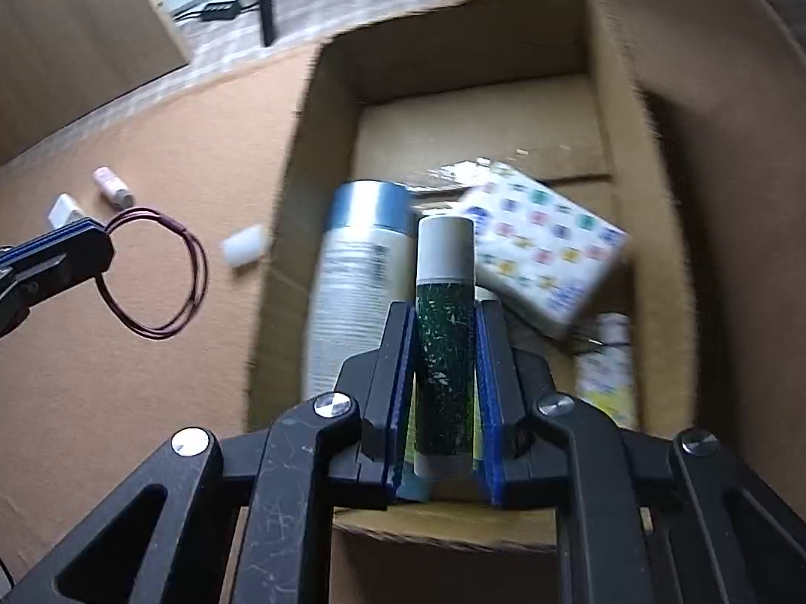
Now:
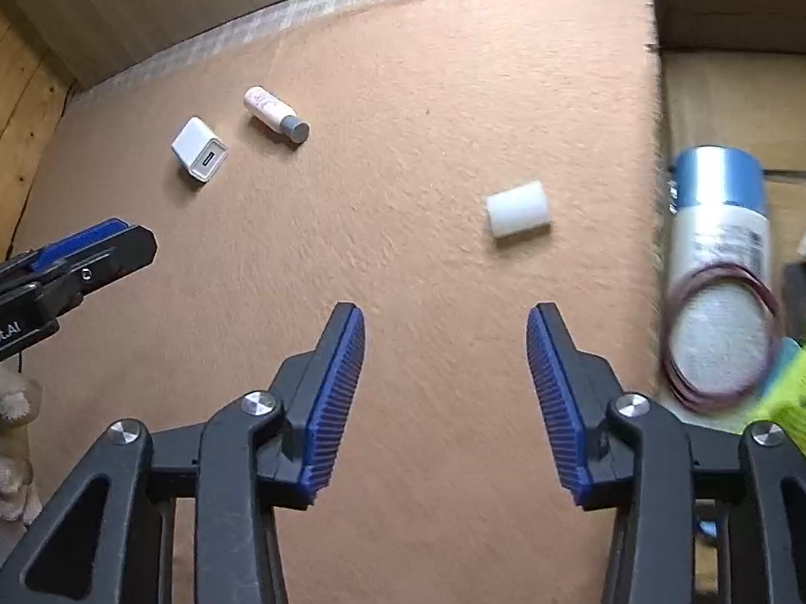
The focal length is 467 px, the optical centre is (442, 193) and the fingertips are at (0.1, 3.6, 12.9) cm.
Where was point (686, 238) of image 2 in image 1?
[322, 255]
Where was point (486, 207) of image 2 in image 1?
[223, 249]
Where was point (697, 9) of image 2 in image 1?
[380, 67]
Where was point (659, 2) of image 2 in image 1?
[342, 70]
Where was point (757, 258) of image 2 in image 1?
[380, 265]
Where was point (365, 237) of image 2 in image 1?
[162, 277]
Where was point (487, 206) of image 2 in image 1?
[223, 247]
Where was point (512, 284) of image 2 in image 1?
[242, 303]
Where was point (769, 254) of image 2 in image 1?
[399, 262]
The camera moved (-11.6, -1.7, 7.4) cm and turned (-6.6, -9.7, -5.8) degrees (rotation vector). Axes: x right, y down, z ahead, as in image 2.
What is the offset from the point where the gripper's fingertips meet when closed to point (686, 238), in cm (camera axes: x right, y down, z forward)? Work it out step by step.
In image 1: (322, 255)
Lens distortion: too large to triangulate
Depth by eye ≈ 16.1 cm
Right of the camera ≈ 9.3 cm
Down from the camera ≈ 1.7 cm
Offset = (right, down, depth) − fingertips = (9.3, 1.7, 16.1) − (0.1, 3.6, 12.9) = (9.2, -1.9, 3.2) cm
Between the fingers? no
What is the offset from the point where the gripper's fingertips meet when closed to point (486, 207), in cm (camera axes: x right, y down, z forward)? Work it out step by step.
In image 1: (223, 249)
Lens distortion: too large to triangulate
Depth by eye ≈ 22.6 cm
Right of the camera = (x − centre x) × depth ÷ focal length = (486 − 442) × 22.6 ÷ 467 = 2.1 cm
Down from the camera = (y − centre y) × depth ÷ focal length = (207 − 193) × 22.6 ÷ 467 = 0.7 cm
Offset = (right, down, depth) − fingertips = (2.1, 0.7, 22.6) − (0.1, 3.6, 12.9) = (2.0, -2.9, 9.7) cm
Between the fingers? no
